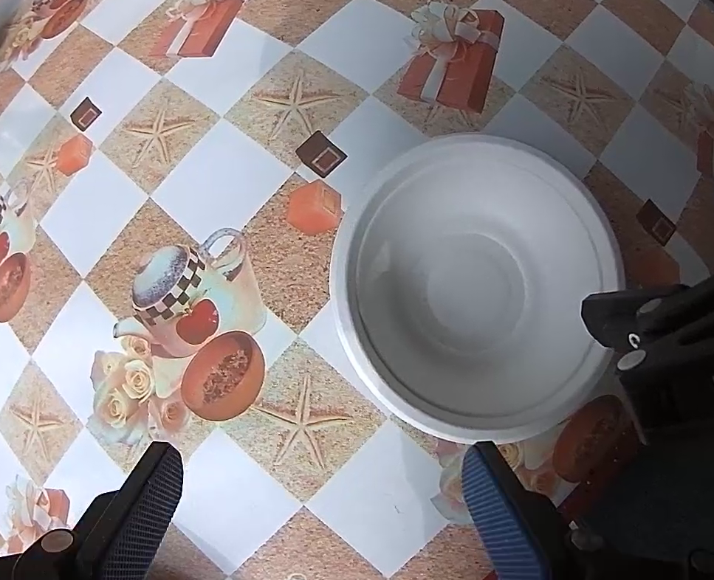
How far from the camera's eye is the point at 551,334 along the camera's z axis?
20.7 cm

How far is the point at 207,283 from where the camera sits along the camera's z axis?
0.791ft

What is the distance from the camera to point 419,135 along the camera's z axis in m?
0.249

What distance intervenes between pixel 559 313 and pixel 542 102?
0.134 meters

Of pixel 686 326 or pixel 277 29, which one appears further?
pixel 277 29

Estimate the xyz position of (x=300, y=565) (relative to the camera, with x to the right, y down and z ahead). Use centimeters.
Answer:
(-2.9, 15.1, 21.6)

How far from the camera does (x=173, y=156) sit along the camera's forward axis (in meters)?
0.255

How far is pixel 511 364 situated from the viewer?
209 mm

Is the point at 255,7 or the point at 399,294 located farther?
the point at 255,7

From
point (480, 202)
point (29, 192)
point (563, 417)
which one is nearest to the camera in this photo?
point (563, 417)

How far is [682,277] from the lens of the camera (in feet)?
0.742

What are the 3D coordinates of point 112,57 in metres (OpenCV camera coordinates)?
(-0.175, -0.178, 0.271)

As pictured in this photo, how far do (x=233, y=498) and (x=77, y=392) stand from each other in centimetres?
11.8

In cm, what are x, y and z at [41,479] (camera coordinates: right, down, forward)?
(-20.6, 12.1, 22.7)

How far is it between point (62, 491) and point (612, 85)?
0.450m

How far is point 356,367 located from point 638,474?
0.188 m

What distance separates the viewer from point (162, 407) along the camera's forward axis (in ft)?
0.763

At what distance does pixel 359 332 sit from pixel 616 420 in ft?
0.516

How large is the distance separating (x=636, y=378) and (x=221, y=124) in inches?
10.00

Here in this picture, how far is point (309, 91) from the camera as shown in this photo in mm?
255

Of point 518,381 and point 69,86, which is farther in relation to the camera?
point 69,86

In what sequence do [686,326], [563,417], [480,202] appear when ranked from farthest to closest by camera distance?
[480,202] > [563,417] > [686,326]

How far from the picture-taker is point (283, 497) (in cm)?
22.3
